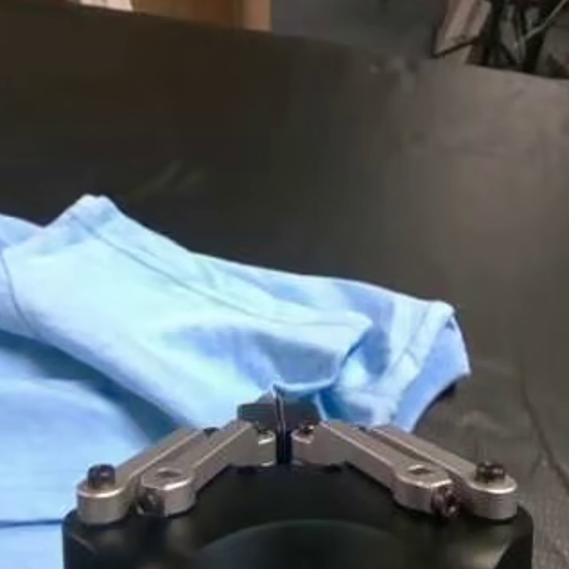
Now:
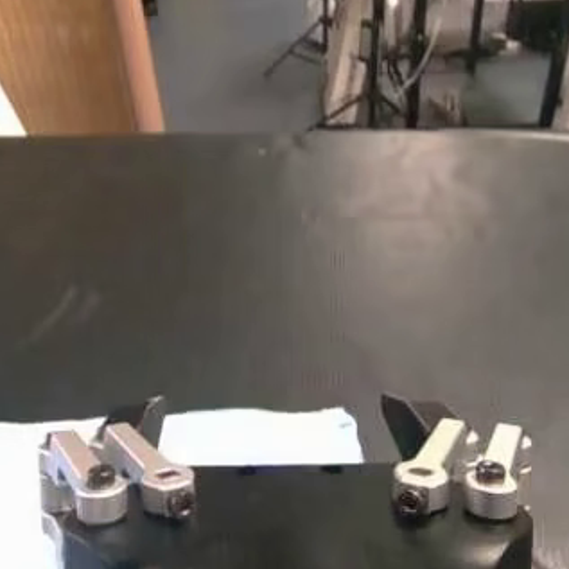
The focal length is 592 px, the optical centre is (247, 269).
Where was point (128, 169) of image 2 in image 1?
[241, 63]
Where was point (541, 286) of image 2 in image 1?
out of view
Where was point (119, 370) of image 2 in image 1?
[210, 241]
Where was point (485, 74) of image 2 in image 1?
out of view
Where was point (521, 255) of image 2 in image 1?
out of view
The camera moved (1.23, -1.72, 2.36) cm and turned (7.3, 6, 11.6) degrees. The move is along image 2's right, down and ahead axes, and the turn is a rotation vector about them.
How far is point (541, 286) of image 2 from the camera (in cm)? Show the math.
Match in image 1: out of view, so can't triangulate
Depth by eye ≈ 32.7 cm
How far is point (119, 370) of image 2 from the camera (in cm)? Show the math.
Match in image 1: (210, 241)
Lens distortion: small
Without the rotation = (210, 241) rotated by (-7.3, -6, -11.6) degrees = (150, 331)
Shift in y = 331 - 370 = -39 px
Pixels from centre = 331 - 269 = 62 px
Depth = (focal length × move down - pixels from centre × move ahead) / shift = (592 × (-1.72) - 62 × 2.36) / (-39) = (-1018.24 - 146.32) / (-39) = -1164.56 / (-39) = 29.9 cm
